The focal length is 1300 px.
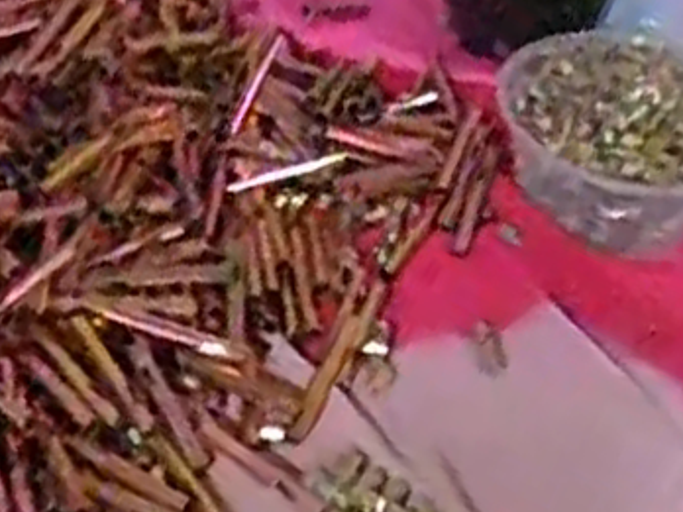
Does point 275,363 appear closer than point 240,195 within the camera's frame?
Yes

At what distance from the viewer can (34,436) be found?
66.7 centimetres

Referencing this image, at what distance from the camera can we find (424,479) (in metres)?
0.672

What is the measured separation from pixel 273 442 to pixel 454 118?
0.299m

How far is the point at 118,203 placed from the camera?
75.1cm

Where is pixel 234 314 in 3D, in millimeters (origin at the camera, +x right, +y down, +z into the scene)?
(-62, 35, 754)

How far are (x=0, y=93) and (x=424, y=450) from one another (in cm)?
34.1

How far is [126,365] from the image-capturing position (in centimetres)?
71.3

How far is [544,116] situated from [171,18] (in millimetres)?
264

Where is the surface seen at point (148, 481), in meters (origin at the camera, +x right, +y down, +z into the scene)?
(-0.099, 0.116, 0.661)

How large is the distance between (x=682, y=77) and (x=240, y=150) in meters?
0.289

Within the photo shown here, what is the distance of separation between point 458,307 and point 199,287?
0.169m

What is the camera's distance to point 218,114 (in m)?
0.857

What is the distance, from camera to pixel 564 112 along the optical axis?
79.7cm

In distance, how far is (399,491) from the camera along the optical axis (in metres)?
0.665

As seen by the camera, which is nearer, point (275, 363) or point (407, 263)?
point (275, 363)

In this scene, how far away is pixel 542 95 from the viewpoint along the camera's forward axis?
806 mm

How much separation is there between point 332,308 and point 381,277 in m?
0.053

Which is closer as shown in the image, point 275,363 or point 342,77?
point 275,363

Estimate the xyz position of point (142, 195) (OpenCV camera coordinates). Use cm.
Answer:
(-11.7, -3.5, 77.0)

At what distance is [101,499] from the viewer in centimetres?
65.1
